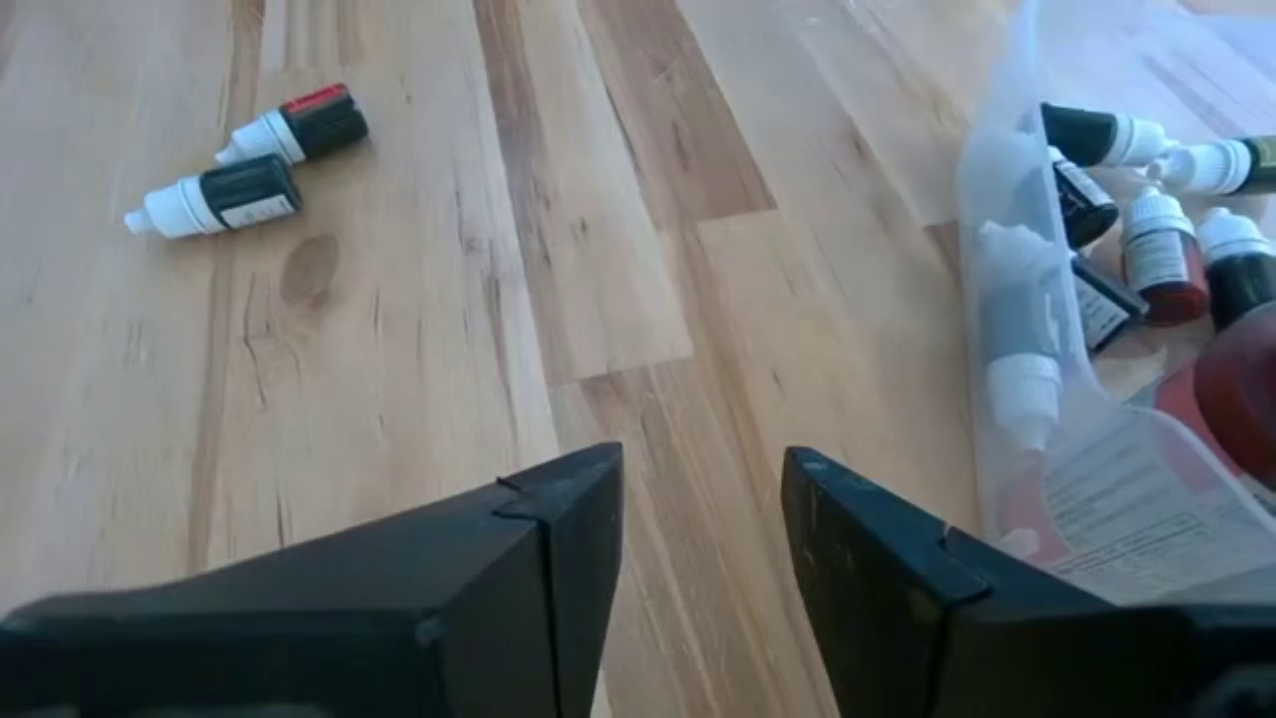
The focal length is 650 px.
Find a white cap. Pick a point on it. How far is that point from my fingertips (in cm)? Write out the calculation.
Where the fingertips would meet: at (715, 473), depth ≈ 10.9 cm
White cap: at (1025, 379), depth ≈ 15.8 cm
Ahead = object depth − fingertip depth = 15.8 − 10.9 = 4.9 cm
Right of the fingertips ≈ 8.1 cm
Down from the fingertips ≈ -1.4 cm
Total distance = √(ahead² + right² + down²) = √(4.9² + 8.1² + (-1.4)²) = 9.6 cm
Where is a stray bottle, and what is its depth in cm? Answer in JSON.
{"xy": [1159, 248], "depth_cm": 18.6}
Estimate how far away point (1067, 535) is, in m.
0.140
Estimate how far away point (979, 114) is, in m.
0.240
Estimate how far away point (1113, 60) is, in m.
0.266
